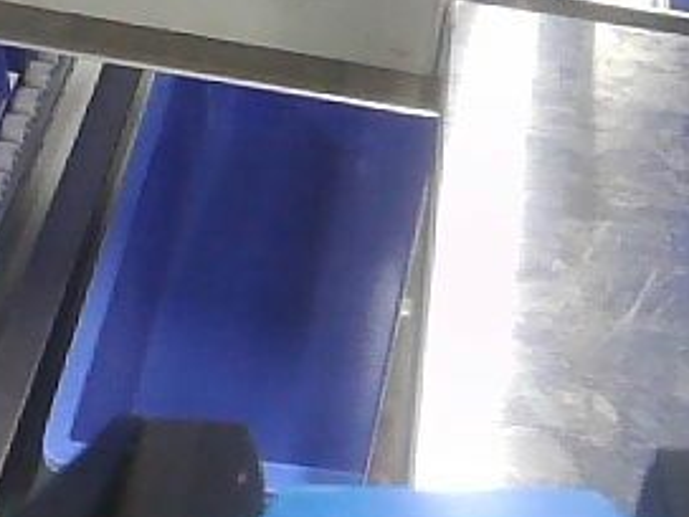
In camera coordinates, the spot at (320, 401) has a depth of 111.4 centimetres.
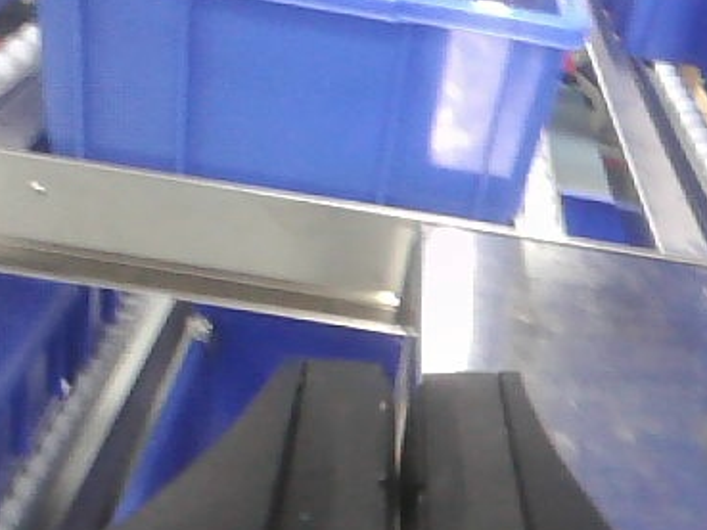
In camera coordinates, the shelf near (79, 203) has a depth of 64.3 centimetres.
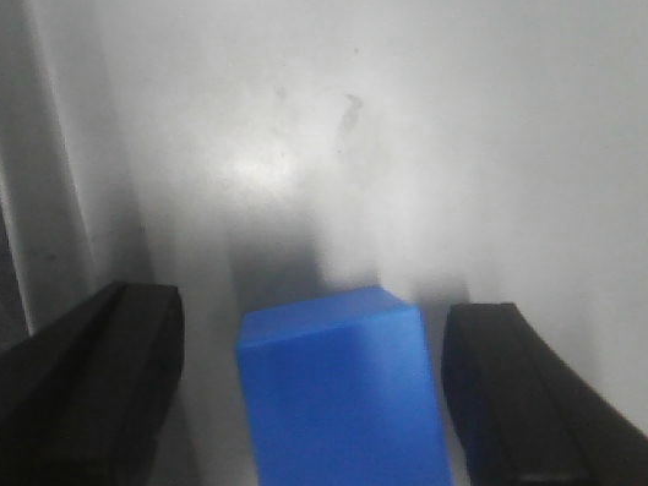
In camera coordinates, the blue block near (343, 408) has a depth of 11.2 centimetres.
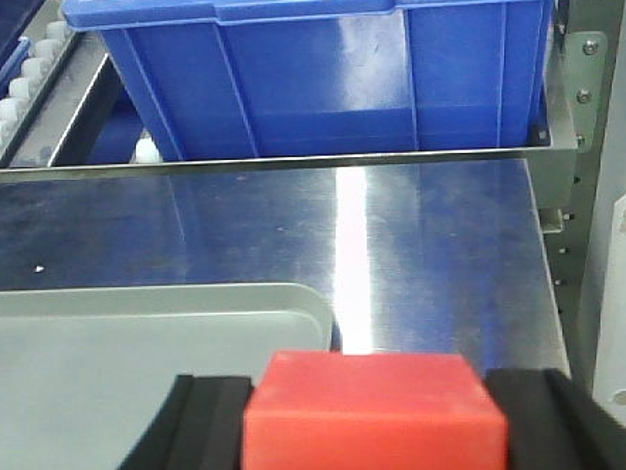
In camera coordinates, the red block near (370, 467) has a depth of 8.9 centimetres.
